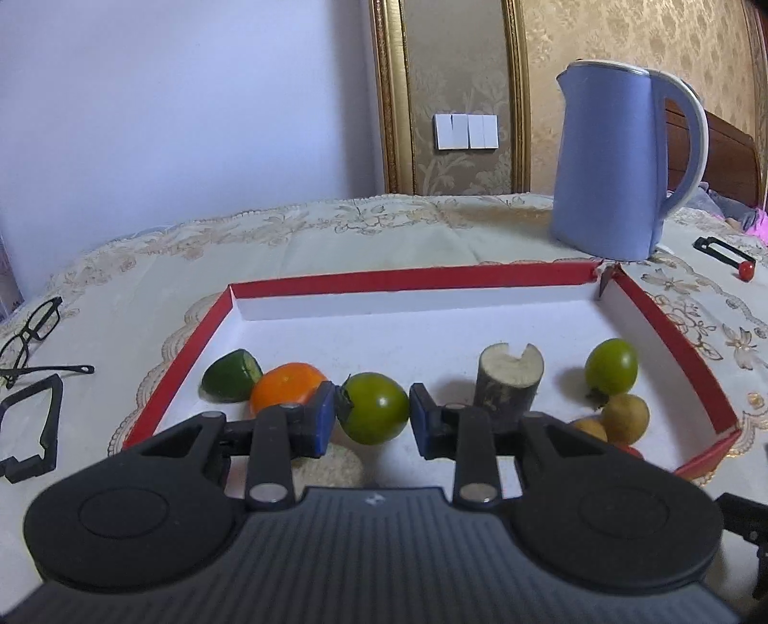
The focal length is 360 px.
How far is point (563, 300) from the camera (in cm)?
26.6
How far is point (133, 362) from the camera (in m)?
0.247
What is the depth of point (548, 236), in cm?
41.0
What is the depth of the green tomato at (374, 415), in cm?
15.3
